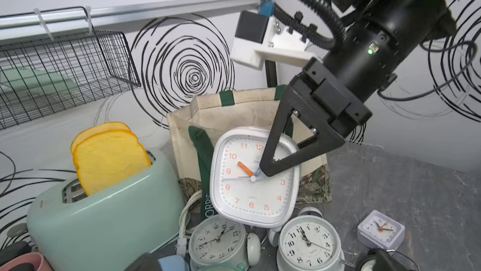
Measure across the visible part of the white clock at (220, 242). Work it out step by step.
Actual size ≈ 12.9 cm
Edge pixels: (189, 244), (259, 241)
Size in pixels = √((259 - 189)² + (244 - 241)²) = 70 px
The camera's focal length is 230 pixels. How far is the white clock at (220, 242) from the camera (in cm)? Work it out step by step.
Depth = focal length · actual size / size in pixels = 230 · 12.9 / 70 = 42.4 cm
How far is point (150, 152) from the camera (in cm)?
48.8
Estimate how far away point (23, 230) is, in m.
0.475
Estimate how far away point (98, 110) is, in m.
0.535
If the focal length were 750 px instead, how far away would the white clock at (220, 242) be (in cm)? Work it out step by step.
Depth = focal length · actual size / size in pixels = 750 · 12.9 / 70 = 138.2 cm
